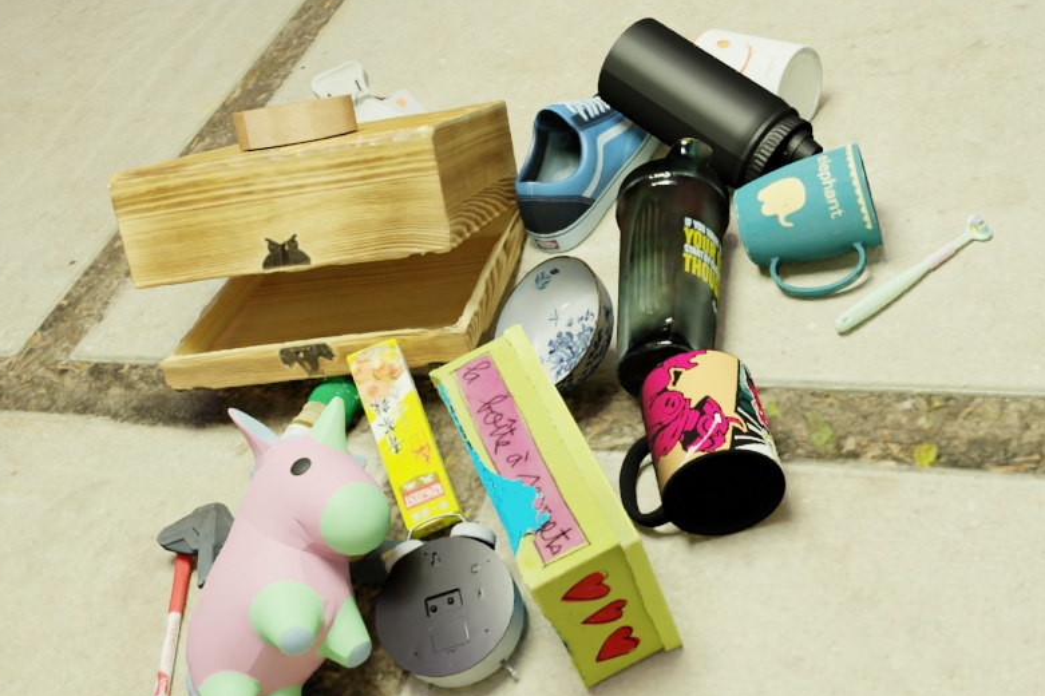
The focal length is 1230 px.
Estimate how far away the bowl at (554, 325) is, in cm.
94.6
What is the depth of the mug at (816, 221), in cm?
97.2
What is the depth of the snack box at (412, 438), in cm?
91.4
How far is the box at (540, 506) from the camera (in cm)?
81.0
